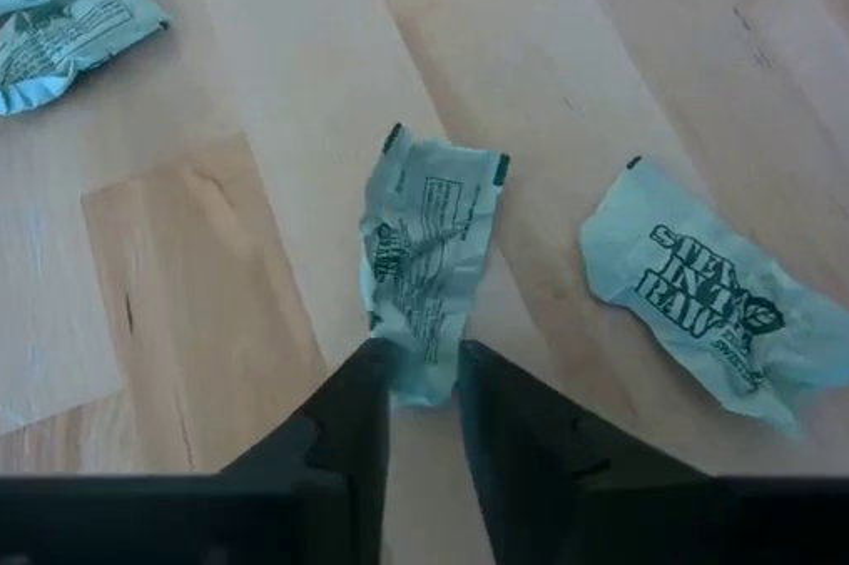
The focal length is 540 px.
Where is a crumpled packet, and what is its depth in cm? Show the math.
Location: (420, 365)
Edges: (361, 255), (479, 282)
Span in pixels = √((479 - 361)² + (282 - 255)²) = 121 px
True span ≈ 2.4 cm
Distance from the camera = focal length · true span / span in pixels = 540 · 2.4 / 121 = 10.7 cm
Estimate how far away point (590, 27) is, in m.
0.126
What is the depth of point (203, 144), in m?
0.129
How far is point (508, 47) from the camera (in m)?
0.127
